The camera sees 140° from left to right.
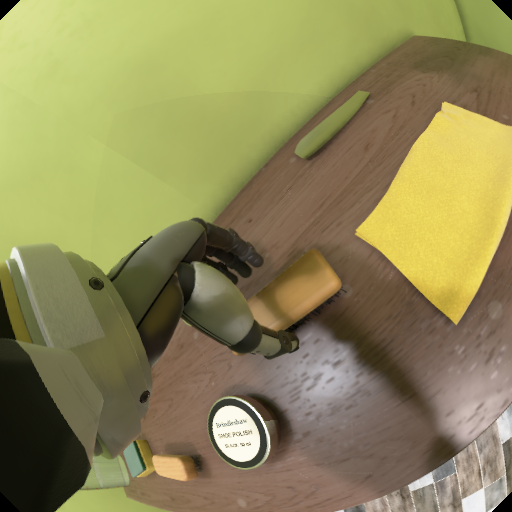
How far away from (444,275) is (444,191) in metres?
0.080

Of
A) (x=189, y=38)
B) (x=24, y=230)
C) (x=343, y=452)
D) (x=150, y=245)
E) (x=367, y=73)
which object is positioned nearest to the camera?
(x=150, y=245)

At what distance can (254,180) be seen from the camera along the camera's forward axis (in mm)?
318

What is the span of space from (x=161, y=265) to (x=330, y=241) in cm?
16.6

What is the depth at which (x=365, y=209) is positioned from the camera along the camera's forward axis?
7.13 inches

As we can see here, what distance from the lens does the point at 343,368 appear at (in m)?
0.141

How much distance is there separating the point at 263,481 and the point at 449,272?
255 mm

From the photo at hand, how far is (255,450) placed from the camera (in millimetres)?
126

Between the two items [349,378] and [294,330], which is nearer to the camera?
[349,378]

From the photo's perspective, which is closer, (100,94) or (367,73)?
(100,94)

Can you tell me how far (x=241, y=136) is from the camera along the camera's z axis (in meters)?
0.280

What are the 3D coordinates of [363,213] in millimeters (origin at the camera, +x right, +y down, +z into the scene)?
(104, -41, 181)

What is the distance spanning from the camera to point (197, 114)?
0.234m

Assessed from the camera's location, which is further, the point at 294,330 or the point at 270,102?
the point at 270,102

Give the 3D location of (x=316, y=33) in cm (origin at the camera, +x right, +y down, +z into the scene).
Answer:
(9.9, -36.4, 19.2)

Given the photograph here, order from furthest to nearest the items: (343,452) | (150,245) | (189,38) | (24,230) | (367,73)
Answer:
(367,73)
(24,230)
(189,38)
(343,452)
(150,245)

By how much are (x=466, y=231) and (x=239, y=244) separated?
0.189 meters

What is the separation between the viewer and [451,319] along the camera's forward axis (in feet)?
0.313

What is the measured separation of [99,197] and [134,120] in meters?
0.121

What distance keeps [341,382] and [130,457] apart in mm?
423

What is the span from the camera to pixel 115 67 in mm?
141

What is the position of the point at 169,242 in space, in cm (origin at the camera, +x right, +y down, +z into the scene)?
(-3.5, -0.5, 8.0)

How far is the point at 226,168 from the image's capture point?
304 millimetres
